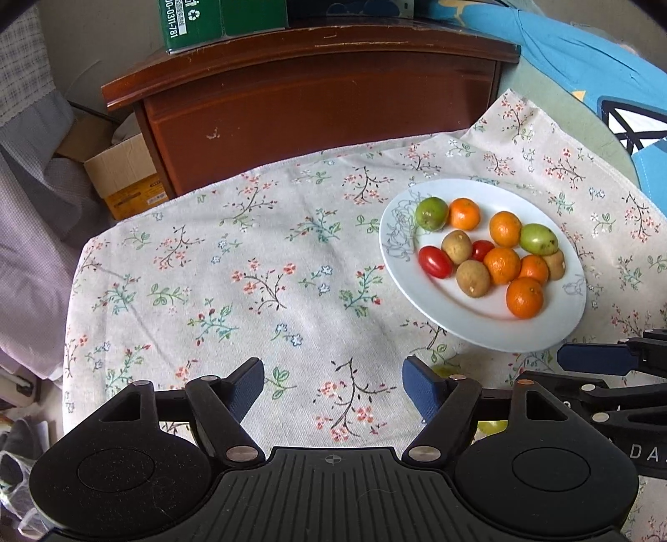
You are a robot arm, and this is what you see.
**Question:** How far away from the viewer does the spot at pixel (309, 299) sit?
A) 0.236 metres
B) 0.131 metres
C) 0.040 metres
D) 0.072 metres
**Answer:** A)

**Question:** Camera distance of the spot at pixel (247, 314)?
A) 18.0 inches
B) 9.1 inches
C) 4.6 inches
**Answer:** B)

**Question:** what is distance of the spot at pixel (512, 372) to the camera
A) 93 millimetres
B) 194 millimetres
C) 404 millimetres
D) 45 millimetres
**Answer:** B)

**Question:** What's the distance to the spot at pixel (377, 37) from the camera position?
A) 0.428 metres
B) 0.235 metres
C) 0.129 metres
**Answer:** B)

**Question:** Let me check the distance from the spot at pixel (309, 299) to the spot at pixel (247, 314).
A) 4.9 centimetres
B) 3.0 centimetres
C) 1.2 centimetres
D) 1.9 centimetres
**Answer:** A)

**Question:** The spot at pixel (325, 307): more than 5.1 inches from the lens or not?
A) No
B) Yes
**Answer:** B)

